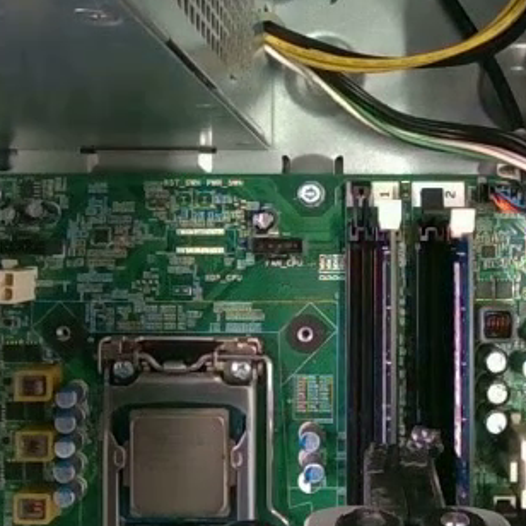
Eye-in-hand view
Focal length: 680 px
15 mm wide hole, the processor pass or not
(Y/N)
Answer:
N
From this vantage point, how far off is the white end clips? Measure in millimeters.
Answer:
Approximately 192 mm
